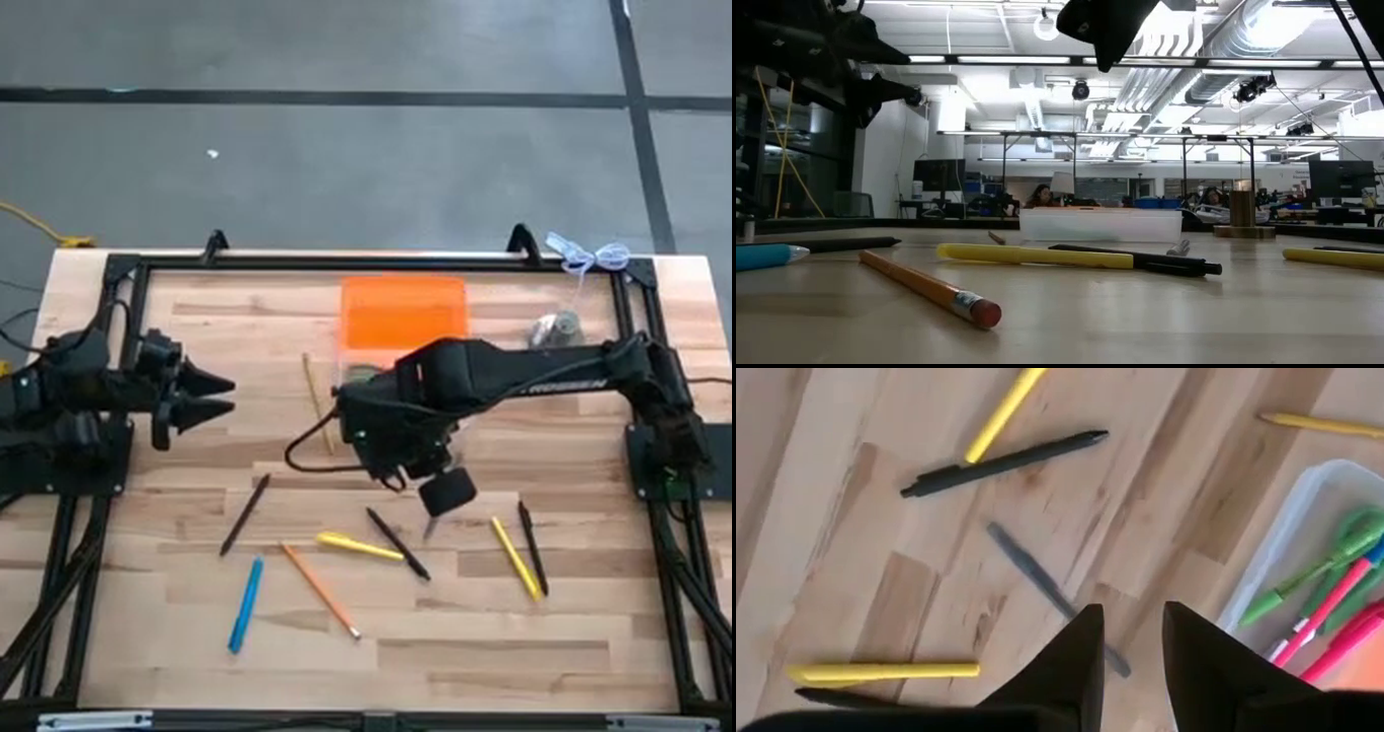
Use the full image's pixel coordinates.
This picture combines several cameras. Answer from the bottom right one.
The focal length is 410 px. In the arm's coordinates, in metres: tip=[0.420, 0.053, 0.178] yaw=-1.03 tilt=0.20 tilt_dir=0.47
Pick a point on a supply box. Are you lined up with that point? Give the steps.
Supply box: at (1336, 561)
Where the gripper would land: (1103, 535)
Gap right in the picture ≈ 0.157 m
Gap up in the picture ≈ -0.015 m
Picture right, in the arm's axes = (cos(yaw), sin(yaw)) = (cos(-1.03), sin(-1.03)) = (0.515, -0.857)
Picture up, in the arm's axes = (-sin(yaw), cos(yaw)) = (0.857, 0.515)
Move = gap right × picture right + gap up × picture up = 0.157 × (0.515, -0.857) + (-0.015) × (0.857, 0.515) = (0.068, -0.142) m
New position = tip + move = (0.420, 0.053) + (0.068, -0.142) = (0.488, -0.089) m
Distance to move = √(0.068² + (-0.142)²) = 0.157 m
Lined up (within 0.02 m)? 0.157 ≥ 0.02, so no
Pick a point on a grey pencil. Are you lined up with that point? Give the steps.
Grey pencil: at (1054, 595)
Where the gripper would land: (1103, 535)
Gap right in the picture ≈ -0.036 m
Gap up in the picture ≈ -0.044 m
Picture right, in the arm's axes = (cos(yaw), sin(yaw)) = (cos(-1.03), sin(-1.03)) = (0.515, -0.857)
Picture up, in the arm's axes = (-sin(yaw), cos(yaw)) = (0.857, 0.515)
Move = gap right × picture right + gap up × picture up = -0.036 × (0.515, -0.857) + (-0.044) × (0.857, 0.515) = (-0.056, 0.008) m
New position = tip + move = (0.420, 0.053) + (-0.056, 0.008) = (0.364, 0.061) m
Distance to move = √((-0.056)² + 0.008²) = 0.057 m
Lined up (within 0.02 m)? 0.057 ≥ 0.02, so no
